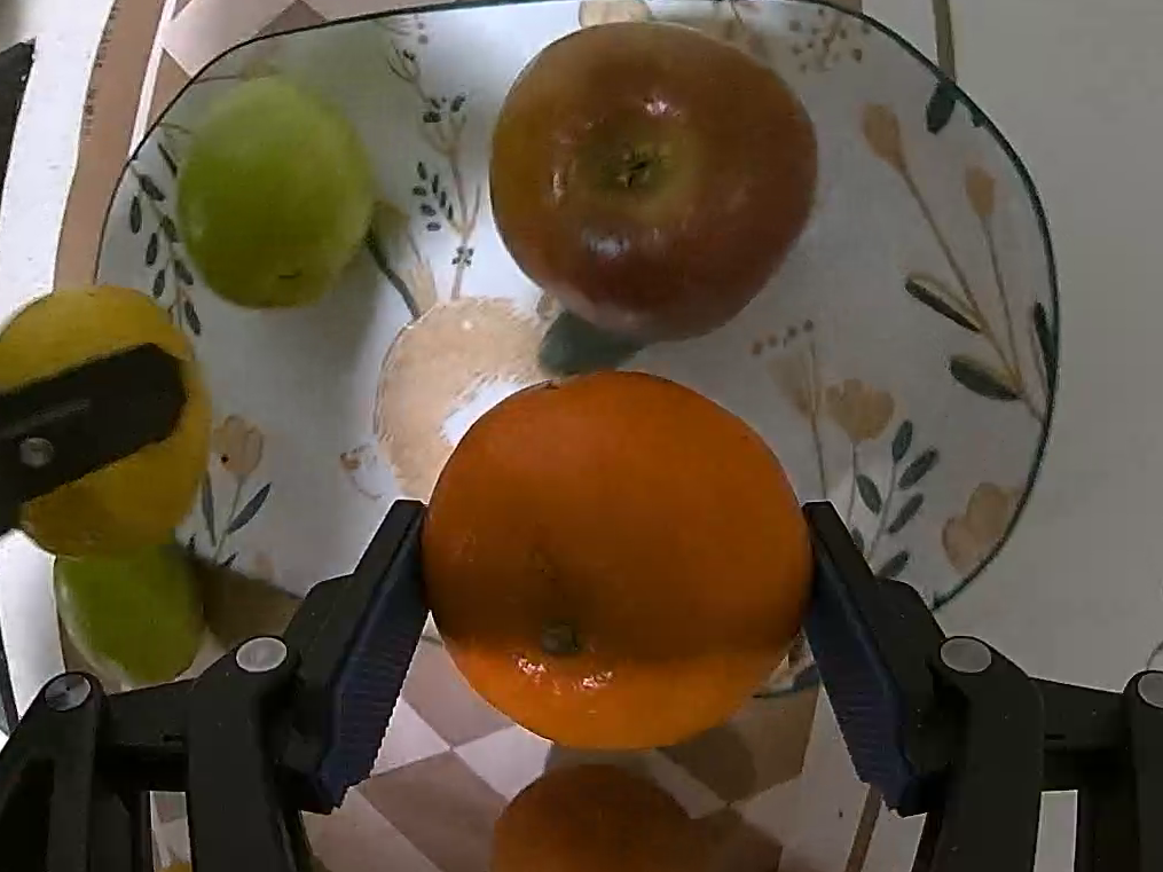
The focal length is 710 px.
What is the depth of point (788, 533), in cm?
9.2
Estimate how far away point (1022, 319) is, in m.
0.13
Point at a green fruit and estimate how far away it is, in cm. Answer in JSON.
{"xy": [274, 193], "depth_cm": 14.8}
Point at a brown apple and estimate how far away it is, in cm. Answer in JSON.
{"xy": [650, 166], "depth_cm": 11.4}
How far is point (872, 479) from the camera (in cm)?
15.2
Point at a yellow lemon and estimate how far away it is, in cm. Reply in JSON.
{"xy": [122, 508], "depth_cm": 11.4}
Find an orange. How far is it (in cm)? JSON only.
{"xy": [618, 559], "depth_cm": 8.7}
